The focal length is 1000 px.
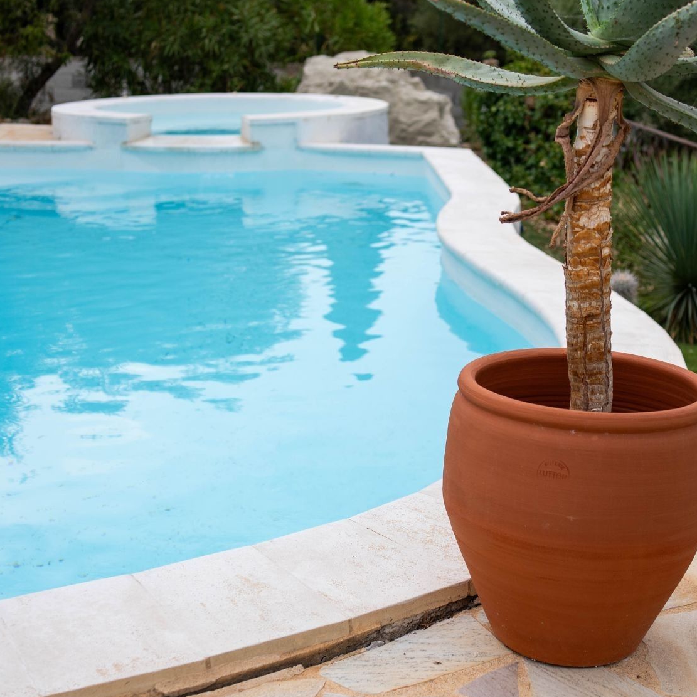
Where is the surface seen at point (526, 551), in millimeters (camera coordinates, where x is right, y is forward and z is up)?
(392, 2194, -447)

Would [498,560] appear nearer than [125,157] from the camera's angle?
Yes

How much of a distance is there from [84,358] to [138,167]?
6255mm

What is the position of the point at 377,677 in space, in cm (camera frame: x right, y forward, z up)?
(7, 233, -76)

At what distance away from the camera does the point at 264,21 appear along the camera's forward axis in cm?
1643

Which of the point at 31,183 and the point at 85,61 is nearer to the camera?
the point at 31,183

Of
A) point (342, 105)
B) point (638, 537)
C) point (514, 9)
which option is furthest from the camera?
point (342, 105)

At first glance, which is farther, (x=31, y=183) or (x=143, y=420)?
(x=31, y=183)

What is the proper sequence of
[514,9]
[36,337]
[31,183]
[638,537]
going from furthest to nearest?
1. [31,183]
2. [36,337]
3. [514,9]
4. [638,537]

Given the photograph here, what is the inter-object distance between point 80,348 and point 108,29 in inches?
459

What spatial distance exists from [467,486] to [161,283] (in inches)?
200

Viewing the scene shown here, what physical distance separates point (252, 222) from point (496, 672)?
705 centimetres

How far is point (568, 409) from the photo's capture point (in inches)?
87.9

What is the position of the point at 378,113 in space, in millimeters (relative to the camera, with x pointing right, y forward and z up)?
(375, 12355, 2918)

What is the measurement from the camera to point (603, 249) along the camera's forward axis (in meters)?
2.34

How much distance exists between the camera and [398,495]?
420cm

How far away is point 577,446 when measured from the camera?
2126 millimetres

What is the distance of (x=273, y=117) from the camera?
1137 cm

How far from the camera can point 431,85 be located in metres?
19.8

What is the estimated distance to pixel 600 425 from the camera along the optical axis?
6.96ft

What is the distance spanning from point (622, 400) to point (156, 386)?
3035mm

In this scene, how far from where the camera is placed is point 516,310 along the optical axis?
5523 mm

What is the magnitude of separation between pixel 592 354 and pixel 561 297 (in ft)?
9.51
